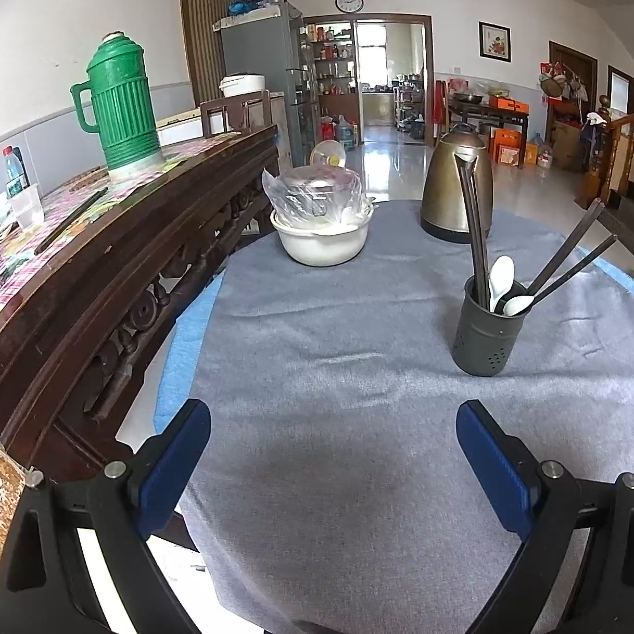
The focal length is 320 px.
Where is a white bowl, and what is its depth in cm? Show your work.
Pixel: (312, 249)
Endpoints: (280, 239), (365, 238)
Apparent size = √((365 - 280)² + (239 - 238)²) = 85 px
Actual size ≈ 14.8 cm
Depth = focal length × actual size / apparent size = 320 × 14.8 / 85 = 55.7 cm
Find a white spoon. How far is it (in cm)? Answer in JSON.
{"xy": [518, 303], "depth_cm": 29.1}
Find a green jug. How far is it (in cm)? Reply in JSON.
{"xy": [118, 85], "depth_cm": 38.4}
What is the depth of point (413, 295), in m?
0.481
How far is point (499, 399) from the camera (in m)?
0.327
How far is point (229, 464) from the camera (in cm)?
29.4
